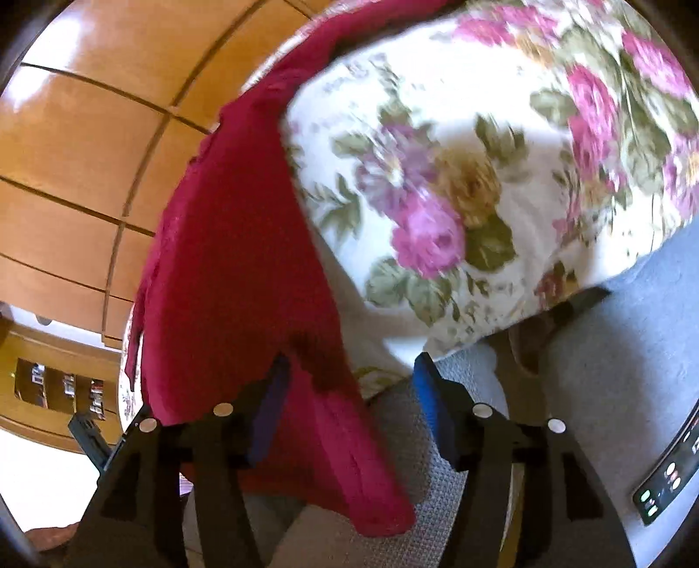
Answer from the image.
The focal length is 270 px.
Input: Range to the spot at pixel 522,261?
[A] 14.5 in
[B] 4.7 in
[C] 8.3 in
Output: B
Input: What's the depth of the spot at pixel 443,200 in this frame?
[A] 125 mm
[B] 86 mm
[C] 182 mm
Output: A
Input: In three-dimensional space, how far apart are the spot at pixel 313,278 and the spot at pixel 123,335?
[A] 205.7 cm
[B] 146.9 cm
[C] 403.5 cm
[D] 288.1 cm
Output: B
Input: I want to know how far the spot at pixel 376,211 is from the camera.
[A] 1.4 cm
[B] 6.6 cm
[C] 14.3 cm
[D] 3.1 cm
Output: C
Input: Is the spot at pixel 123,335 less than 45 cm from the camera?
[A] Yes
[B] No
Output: B
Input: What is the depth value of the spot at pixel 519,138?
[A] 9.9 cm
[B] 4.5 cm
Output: A
